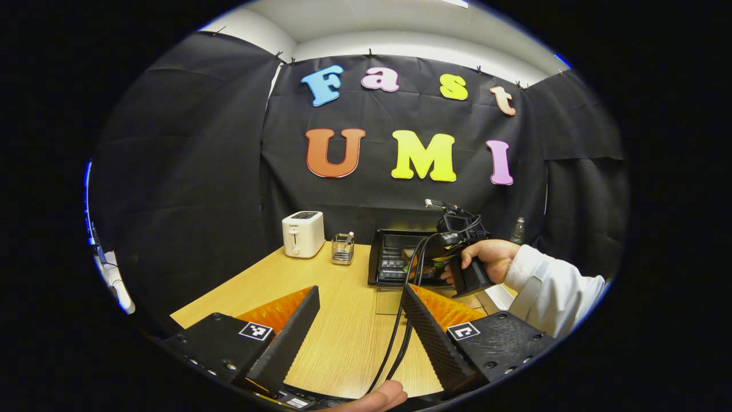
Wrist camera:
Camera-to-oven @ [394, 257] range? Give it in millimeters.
573 millimeters
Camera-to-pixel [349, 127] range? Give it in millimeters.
848 millimeters
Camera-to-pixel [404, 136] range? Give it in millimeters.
840 millimeters
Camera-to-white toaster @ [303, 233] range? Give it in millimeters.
604 millimeters
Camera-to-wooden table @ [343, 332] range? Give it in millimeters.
294 millimeters
